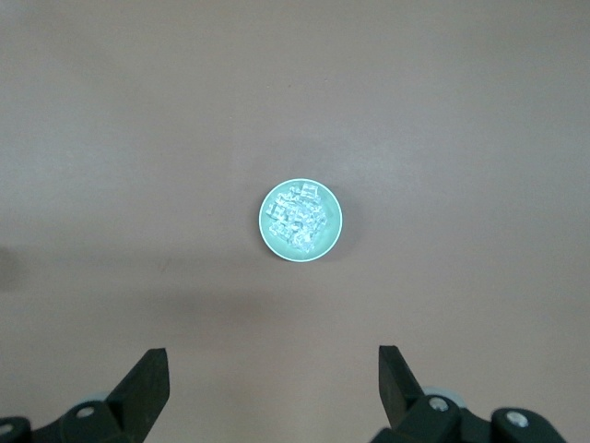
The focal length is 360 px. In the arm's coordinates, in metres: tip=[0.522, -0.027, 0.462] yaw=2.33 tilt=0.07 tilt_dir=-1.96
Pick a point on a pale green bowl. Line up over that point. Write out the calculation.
Pale green bowl: at (326, 239)
Where the gripper would land: (296, 245)
Error right in the image ~ 0.051 m
Error up in the image ~ 0.009 m
Image right, in the arm's axes = (cos(yaw), sin(yaw)) = (cos(2.33), sin(2.33)) = (-0.688, 0.725)
Image up, in the arm's axes = (-sin(yaw), cos(yaw)) = (-0.725, -0.688)
Move = error right * image right + error up * image up = 0.051 * (-0.688, 0.725) + 0.009 * (-0.725, -0.688) = (-0.042, 0.031) m
Goal = tip + move = (0.522, -0.027) + (-0.042, 0.031) = (0.480, 0.004) m
Distance to move = sqrt((-0.042)**2 + 0.031**2) = 0.052 m
Lined up before moving (within 0.02 m)? 0.052 >= 0.02, so no
